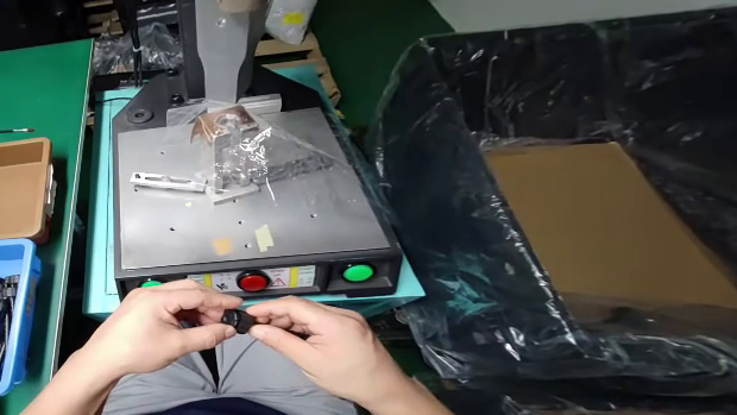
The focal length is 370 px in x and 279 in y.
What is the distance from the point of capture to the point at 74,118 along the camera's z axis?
577mm

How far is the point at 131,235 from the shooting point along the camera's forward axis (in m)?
0.466

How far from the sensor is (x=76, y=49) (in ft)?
2.397

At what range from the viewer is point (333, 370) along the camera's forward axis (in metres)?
0.301

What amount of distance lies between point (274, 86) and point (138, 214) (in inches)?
16.83

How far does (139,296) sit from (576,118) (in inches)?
36.19

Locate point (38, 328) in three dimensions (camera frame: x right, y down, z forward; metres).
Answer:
(-0.376, 0.203, 0.337)

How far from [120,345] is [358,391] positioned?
0.182m

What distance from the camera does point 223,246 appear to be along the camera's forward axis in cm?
49.9

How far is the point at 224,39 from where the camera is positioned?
319mm

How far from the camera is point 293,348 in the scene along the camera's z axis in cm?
30.7

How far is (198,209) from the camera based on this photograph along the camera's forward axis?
0.529 meters

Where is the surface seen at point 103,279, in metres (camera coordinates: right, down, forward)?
(-0.380, 0.148, 0.489)

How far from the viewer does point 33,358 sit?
31.8 centimetres

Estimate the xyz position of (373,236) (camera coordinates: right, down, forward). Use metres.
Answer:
(0.007, 0.052, 0.582)
